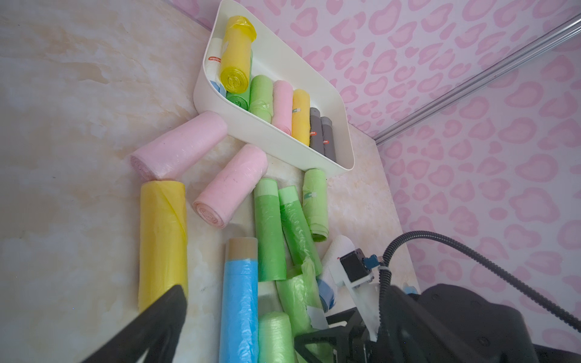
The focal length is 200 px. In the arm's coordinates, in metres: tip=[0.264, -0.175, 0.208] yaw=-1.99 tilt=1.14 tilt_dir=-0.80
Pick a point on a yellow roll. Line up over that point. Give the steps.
Yellow roll: pixel (164, 227)
Spot straight below the gripper: (171, 304)
Error right in the image ≈ -0.035 m
Error up in the image ≈ 0.063 m
Image right, in the arm's axes = (cos(yaw), sin(yaw)) = (cos(-1.99), sin(-1.99)) = (-0.407, -0.913)
Image up, in the arm's axes = (-sin(yaw), cos(yaw)) = (0.913, -0.407)
Move = error right × image right + error up × image up = -0.035 × (-0.407, -0.913) + 0.063 × (0.913, -0.407) = (0.072, 0.006) m
New position = tip + move = (0.264, -0.175) + (0.072, 0.006) = (0.336, -0.169) m
Distance to move = √(0.072² + 0.006²) = 0.072 m
Already lined up (within 0.02 m)? 0.072 ≥ 0.02, so no
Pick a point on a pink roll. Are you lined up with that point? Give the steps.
Pink roll: pixel (160, 160)
Spot straight below the gripper: (171, 304)
Error right in the image ≈ -0.058 m
Error up in the image ≈ 0.132 m
Image right, in the arm's axes = (cos(yaw), sin(yaw)) = (cos(-1.99), sin(-1.99)) = (-0.407, -0.913)
Image up, in the arm's axes = (-sin(yaw), cos(yaw)) = (0.913, -0.407)
Move = error right × image right + error up × image up = -0.058 × (-0.407, -0.913) + 0.132 × (0.913, -0.407) = (0.144, -0.001) m
New position = tip + move = (0.264, -0.175) + (0.144, -0.001) = (0.408, -0.176) m
Distance to move = √(0.144² + (-0.001)²) = 0.144 m
Lined up (within 0.02 m)? 0.144 ≥ 0.02, so no
